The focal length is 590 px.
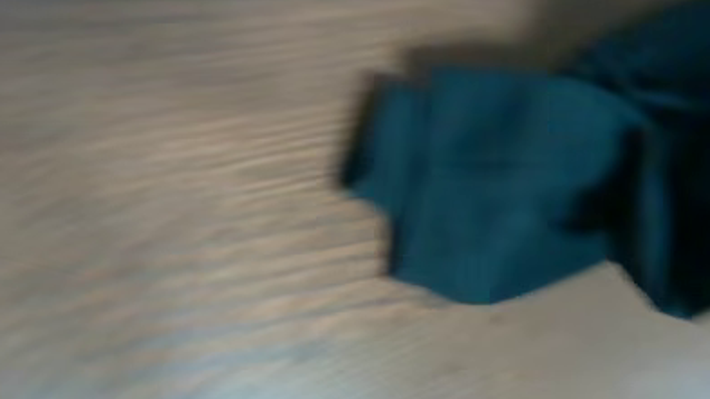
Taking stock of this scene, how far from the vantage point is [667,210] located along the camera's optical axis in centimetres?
40.2

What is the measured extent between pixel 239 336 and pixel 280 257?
0.047m

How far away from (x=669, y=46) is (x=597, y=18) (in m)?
0.055

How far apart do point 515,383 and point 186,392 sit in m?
0.201

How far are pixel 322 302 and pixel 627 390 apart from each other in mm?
230

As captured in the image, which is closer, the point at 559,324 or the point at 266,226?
the point at 266,226

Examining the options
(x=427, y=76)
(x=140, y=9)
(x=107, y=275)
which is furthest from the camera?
(x=427, y=76)

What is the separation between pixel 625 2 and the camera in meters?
0.442

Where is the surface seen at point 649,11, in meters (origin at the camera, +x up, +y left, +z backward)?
(0.138, -0.216, -0.452)

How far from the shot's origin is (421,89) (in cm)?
36.2

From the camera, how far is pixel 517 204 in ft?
1.225

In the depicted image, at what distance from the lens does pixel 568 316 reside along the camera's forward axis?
15.21 inches

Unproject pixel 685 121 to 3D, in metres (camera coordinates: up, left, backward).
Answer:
(0.051, -0.221, -0.408)

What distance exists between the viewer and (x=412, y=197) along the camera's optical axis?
0.348 meters

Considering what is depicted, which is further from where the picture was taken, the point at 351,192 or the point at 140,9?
the point at 351,192

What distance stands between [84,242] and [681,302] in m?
0.362

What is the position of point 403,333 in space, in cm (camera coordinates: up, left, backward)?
(-7.7, -2.8, -33.7)

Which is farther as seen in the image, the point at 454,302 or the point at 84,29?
the point at 454,302

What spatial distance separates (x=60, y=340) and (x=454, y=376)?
217 millimetres

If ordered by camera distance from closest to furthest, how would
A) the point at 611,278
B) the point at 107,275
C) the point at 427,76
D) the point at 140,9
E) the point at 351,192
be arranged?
1. the point at 107,275
2. the point at 140,9
3. the point at 351,192
4. the point at 427,76
5. the point at 611,278

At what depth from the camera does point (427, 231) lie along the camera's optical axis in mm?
348

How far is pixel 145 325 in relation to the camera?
0.280m

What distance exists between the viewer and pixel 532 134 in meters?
0.382
